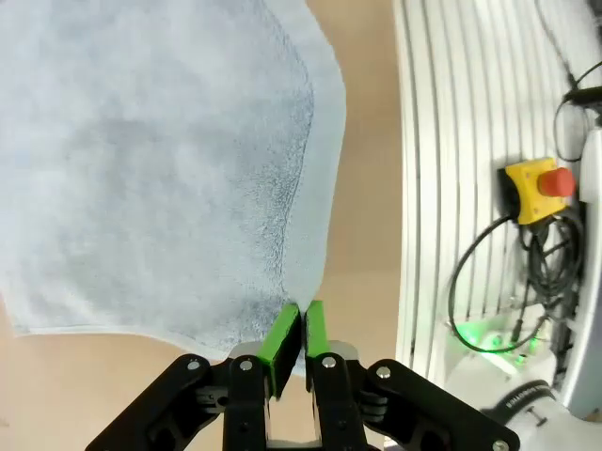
Q: Looking at this photo, what's the depth of the surface at (386, 247) in cm? Use a full sentence.
A: Seen from the camera, the surface at (386, 247) lies at a depth of 27.6 cm.
Q: Determine the distance from the surface at (519, 353) to the surface at (206, 274). Report lengths in cm. Use a full sentence.
A: The segment joining the surface at (519, 353) and the surface at (206, 274) has a length of 44.8 cm.
Q: How far is the surface at (206, 274) from me, looking through this camera in cm? Use a full sentence.
A: Seen from the camera, the surface at (206, 274) lies at a depth of 24.3 cm.
